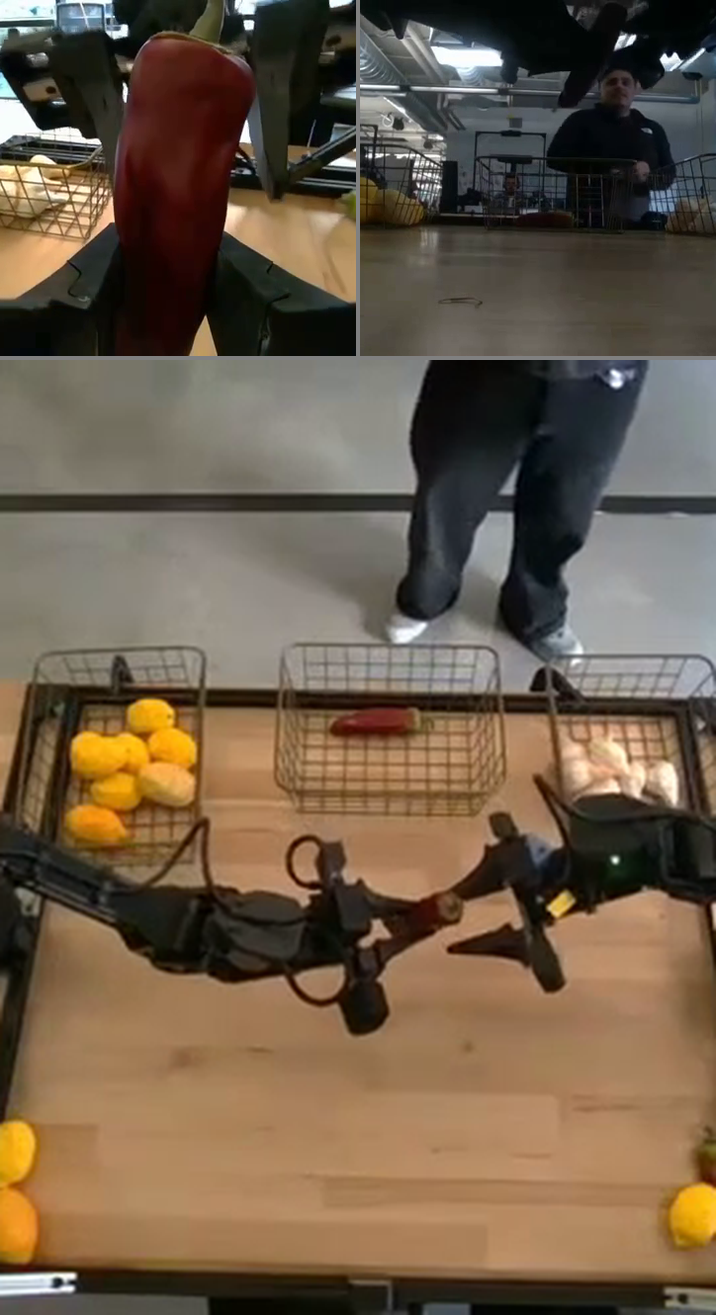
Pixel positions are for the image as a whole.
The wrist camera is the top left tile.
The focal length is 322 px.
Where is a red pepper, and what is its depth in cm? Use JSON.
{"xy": [175, 178], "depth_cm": 8.0}
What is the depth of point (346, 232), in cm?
40.9
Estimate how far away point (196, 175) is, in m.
0.08
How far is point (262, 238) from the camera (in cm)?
40.6
